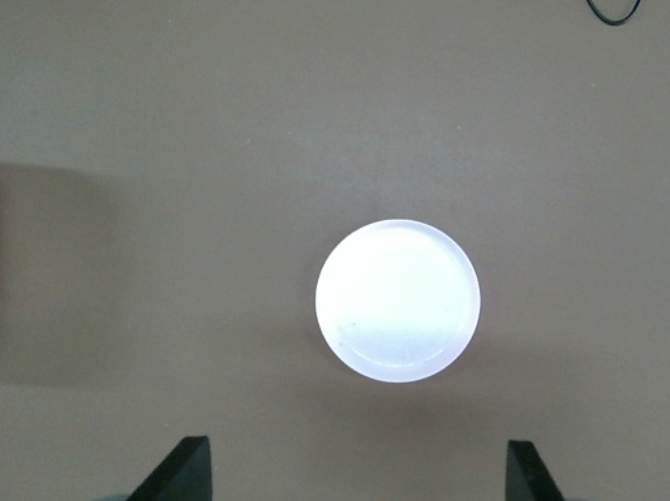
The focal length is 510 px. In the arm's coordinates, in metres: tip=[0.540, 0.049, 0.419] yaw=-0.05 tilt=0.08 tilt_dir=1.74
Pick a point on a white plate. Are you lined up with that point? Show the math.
White plate: pixel (398, 293)
Where the gripper would land: (390, 308)
Offset right in the picture ≈ 0.009 m
Offset up in the picture ≈ 0.017 m
Picture right, in the arm's axes = (cos(yaw), sin(yaw)) = (cos(-0.05), sin(-0.05)) = (0.999, -0.050)
Picture up, in the arm's axes = (-sin(yaw), cos(yaw)) = (0.050, 0.999)
Move = offset right * picture right + offset up * picture up = 0.009 * (0.999, -0.050) + 0.017 * (0.050, 0.999) = (0.010, 0.017) m
Goal = tip + move = (0.540, 0.049) + (0.010, 0.017) = (0.550, 0.066) m
Distance to move = sqrt(0.010^2 + 0.017^2) = 0.01972 m
Lined up (within 0.02 m)? 0.01972 < 0.02, so yes
